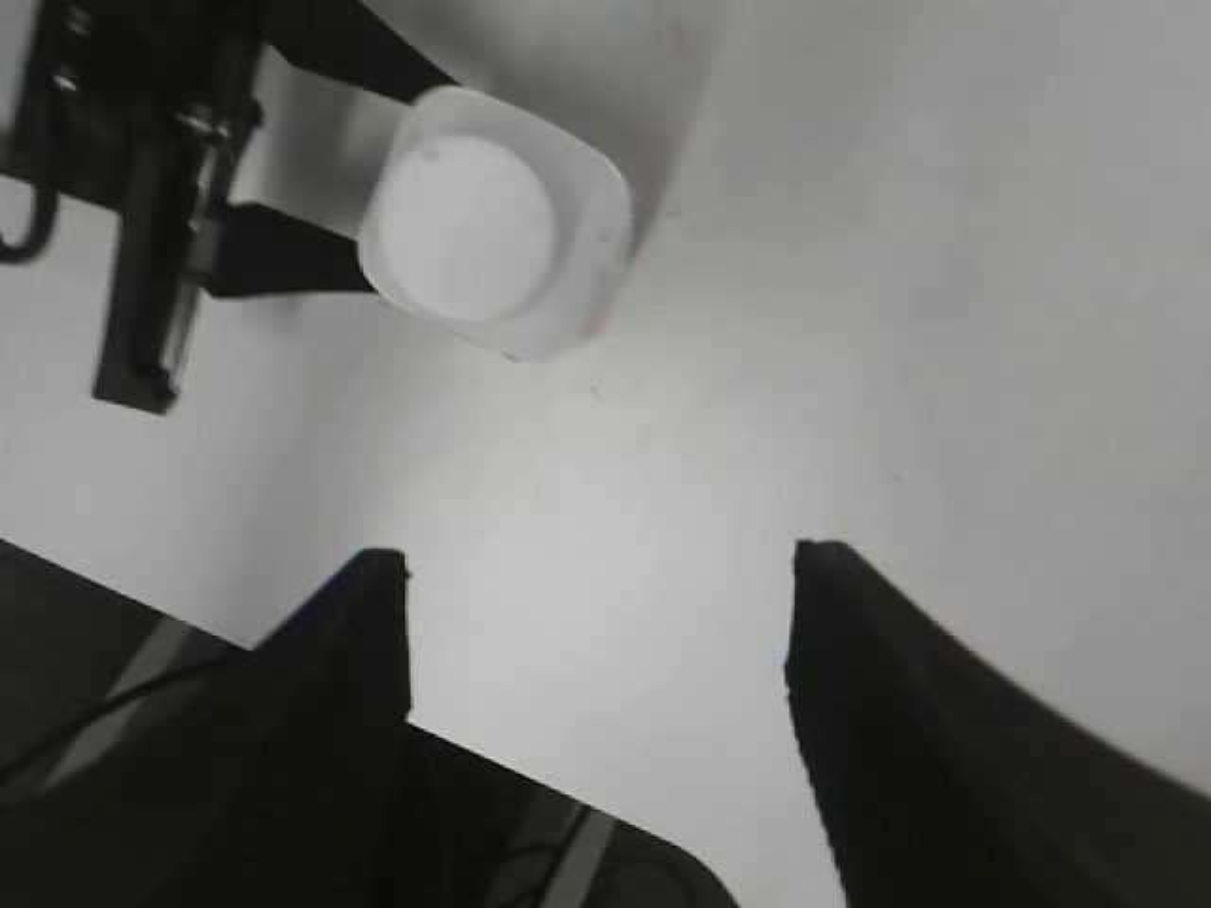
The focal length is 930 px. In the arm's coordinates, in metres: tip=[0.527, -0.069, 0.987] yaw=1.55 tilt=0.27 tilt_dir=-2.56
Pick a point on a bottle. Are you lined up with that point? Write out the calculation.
Bottle: pixel (496, 227)
Where the gripper would land: (679, 373)
Gap right in the picture ≈ -0.033 m
Gap up in the picture ≈ 0.049 m
Picture right, in the arm's axes = (cos(yaw), sin(yaw)) = (cos(1.55), sin(1.55)) = (0.021, 1.000)
Picture up, in the arm's axes = (-sin(yaw), cos(yaw)) = (-1.000, 0.021)
Move = gap right × picture right + gap up × picture up = -0.033 × (0.021, 1.000) + 0.049 × (-1.000, 0.021) = (-0.050, -0.032) m
New position = tip + move = (0.527, -0.069) + (-0.050, -0.032) = (0.477, -0.101) m
Distance to move = √((-0.050)² + (-0.032)²) = 0.059 m
Lined up (within 0.02 m)? 0.059 ≥ 0.02, so no
